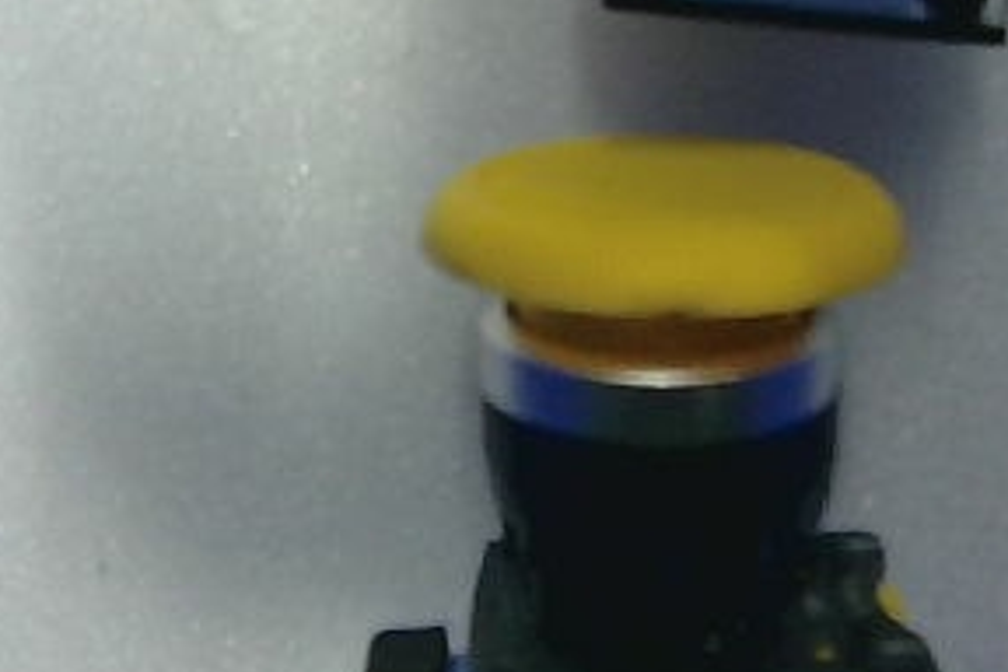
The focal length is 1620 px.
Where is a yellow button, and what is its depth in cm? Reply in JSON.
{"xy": [600, 225], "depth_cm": 13.0}
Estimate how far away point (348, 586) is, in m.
0.17
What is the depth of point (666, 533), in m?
0.13
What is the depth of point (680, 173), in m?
0.14
